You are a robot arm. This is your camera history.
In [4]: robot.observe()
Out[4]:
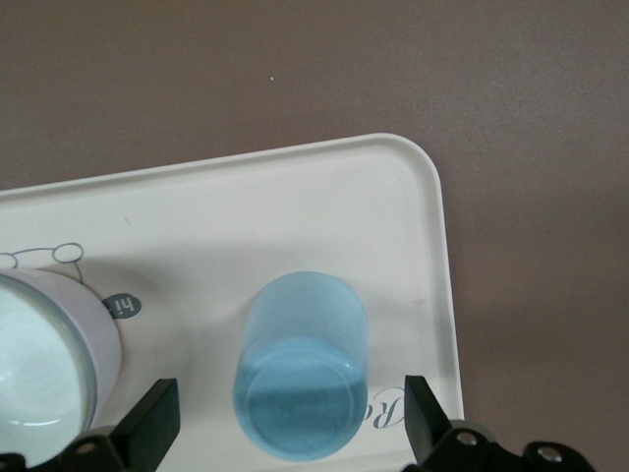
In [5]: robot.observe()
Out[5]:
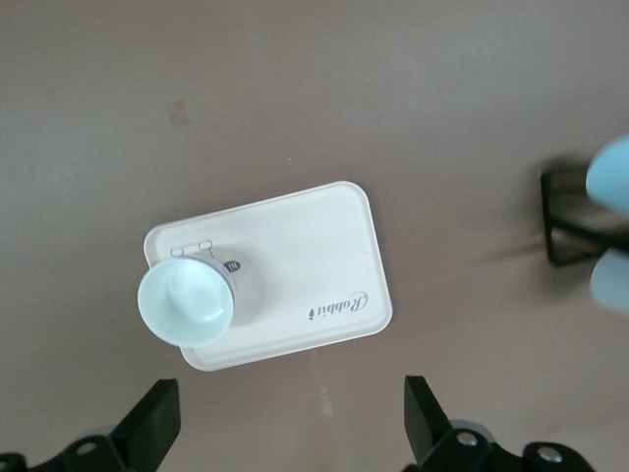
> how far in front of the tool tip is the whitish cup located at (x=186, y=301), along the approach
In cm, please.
35.1 cm.
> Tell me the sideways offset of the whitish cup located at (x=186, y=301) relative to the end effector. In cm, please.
Left 17.0 cm.
